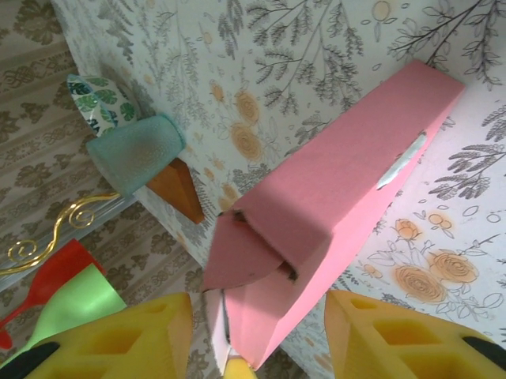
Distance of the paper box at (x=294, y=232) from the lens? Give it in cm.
9.4 centimeters.
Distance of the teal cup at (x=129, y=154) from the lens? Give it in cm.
34.1 centimeters.
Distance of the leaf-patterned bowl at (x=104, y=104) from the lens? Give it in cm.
37.9 centimeters.
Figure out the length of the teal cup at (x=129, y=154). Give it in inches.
4.3 inches.
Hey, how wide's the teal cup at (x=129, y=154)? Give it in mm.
65 millimeters.
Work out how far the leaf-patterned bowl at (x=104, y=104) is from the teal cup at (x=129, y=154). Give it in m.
0.089 meters.
